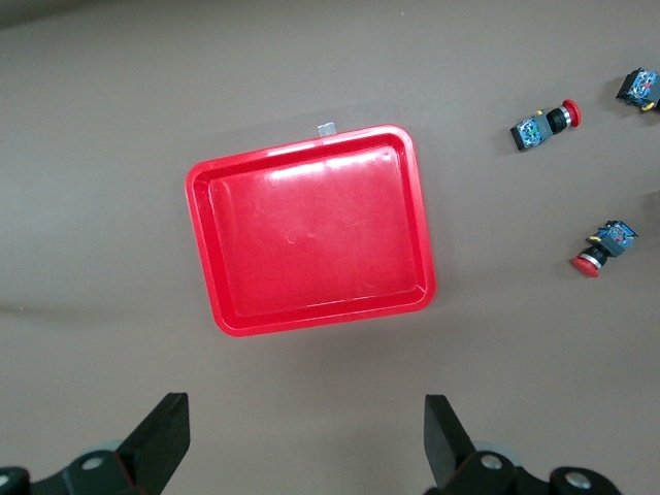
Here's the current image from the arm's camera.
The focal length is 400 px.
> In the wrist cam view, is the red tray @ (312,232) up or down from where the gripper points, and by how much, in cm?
5.3 cm up
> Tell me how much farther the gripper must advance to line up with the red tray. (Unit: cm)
43.6 cm
